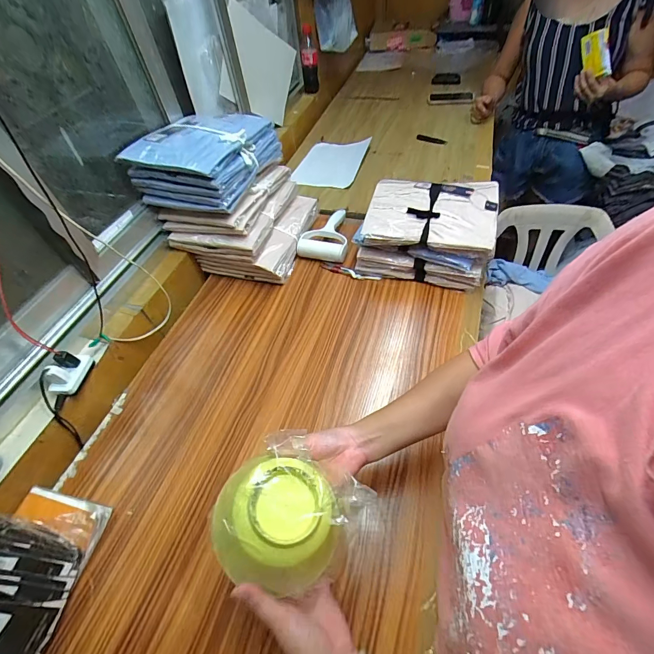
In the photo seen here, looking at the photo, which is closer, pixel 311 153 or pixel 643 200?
pixel 311 153

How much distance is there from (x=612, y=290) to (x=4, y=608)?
0.662 meters

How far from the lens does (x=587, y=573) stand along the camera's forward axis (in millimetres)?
179

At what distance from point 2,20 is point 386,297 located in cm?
83.6

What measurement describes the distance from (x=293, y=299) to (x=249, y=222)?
0.610ft

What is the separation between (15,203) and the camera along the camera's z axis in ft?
1.816

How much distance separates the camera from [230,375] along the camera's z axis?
2.158 feet

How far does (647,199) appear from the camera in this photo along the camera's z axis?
4.668 feet

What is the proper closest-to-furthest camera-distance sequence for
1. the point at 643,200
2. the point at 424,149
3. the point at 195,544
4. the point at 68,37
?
the point at 195,544 → the point at 68,37 → the point at 424,149 → the point at 643,200

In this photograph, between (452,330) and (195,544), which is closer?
(195,544)

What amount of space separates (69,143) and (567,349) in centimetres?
79.1

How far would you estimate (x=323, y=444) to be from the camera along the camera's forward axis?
1.388 ft

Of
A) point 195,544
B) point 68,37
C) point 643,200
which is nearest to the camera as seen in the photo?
point 195,544

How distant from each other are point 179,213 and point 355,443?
1.982 feet

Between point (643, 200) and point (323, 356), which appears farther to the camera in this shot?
point (643, 200)

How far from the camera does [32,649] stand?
41.5cm

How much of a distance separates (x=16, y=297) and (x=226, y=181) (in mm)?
413

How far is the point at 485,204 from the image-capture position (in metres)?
0.701

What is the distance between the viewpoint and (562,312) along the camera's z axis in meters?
0.243

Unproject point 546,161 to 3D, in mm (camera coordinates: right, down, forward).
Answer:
(780, -587, 1232)

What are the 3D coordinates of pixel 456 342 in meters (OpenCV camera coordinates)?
(0.250, 0.029, 0.666)

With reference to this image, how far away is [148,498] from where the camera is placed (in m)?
0.536

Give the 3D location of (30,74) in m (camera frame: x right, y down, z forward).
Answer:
(-0.541, -0.462, 0.633)
